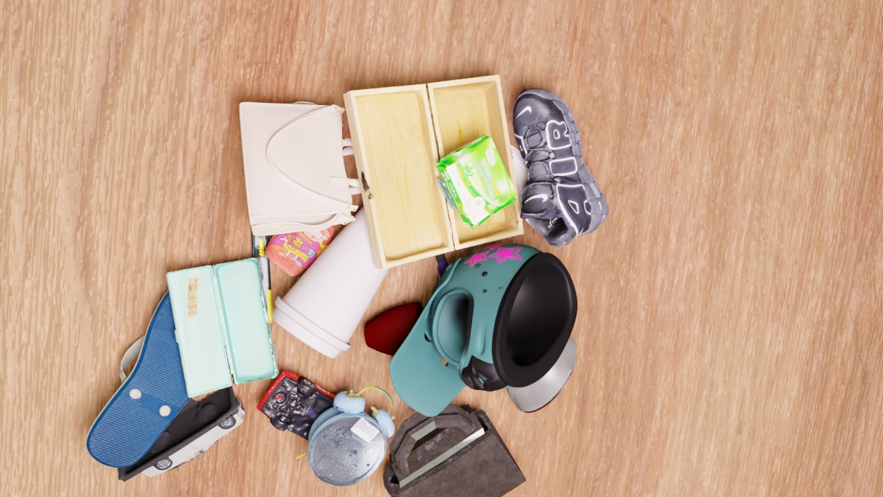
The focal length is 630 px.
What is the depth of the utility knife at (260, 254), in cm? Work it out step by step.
Edge pixels: (264, 236), (269, 322)
Physical size parallel to the image plane ≈ 13.3 cm
Size in pixels = √((269 − 264)² + (322 − 236)²) = 86 px
Distance = focal length × physical size ÷ size in pixels = 630 × 13.3 ÷ 86 = 97.4 cm
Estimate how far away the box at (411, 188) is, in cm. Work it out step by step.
Edge pixels: (419, 84), (448, 253)
Physical size parallel to the image plane ≈ 25.2 cm
Size in pixels = √((448 − 419)² + (253 − 84)²) = 171 px
Distance = focal length × physical size ÷ size in pixels = 630 × 25.2 ÷ 171 = 92.8 cm
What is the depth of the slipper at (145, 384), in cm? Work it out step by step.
Edge pixels: (171, 303), (89, 453)
Physical size parallel to the image plane ≈ 25.3 cm
Size in pixels = √((171 − 89)² + (453 − 303)²) = 171 px
Distance = focal length × physical size ÷ size in pixels = 630 × 25.3 ÷ 171 = 93.2 cm
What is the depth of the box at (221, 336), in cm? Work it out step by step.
Edge pixels: (217, 263), (236, 384)
Physical size parallel to the image plane ≈ 18.1 cm
Size in pixels = √((236 − 217)² + (384 − 263)²) = 122 px
Distance = focal length × physical size ÷ size in pixels = 630 × 18.1 ÷ 122 = 93.5 cm
